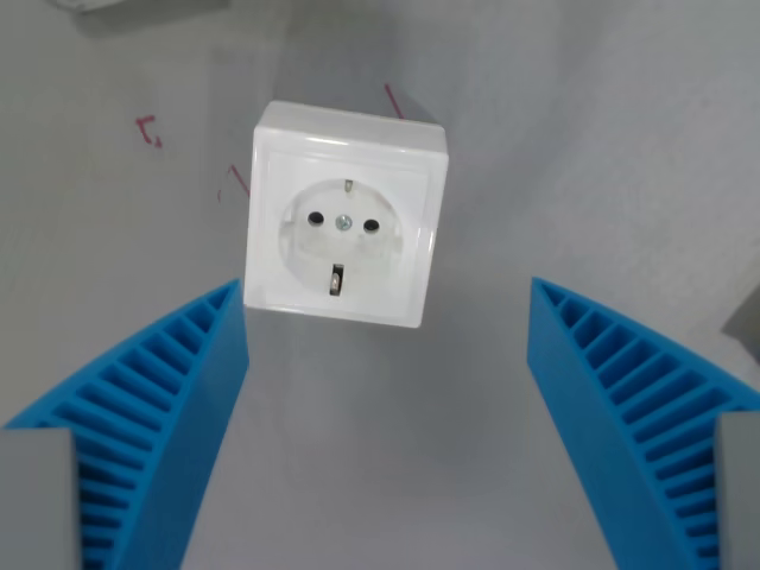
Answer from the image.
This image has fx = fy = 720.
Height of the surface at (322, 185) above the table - 0.043 metres
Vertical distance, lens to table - 0.264 metres
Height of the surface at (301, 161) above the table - 0.048 metres
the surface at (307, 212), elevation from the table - 0.034 metres
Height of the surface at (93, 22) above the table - 0.000 metres
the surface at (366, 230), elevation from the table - 0.030 metres
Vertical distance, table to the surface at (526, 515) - 0.000 metres
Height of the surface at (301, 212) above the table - 0.037 metres
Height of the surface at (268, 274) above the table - 0.048 metres
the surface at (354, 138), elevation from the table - 0.043 metres
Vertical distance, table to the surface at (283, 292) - 0.048 metres
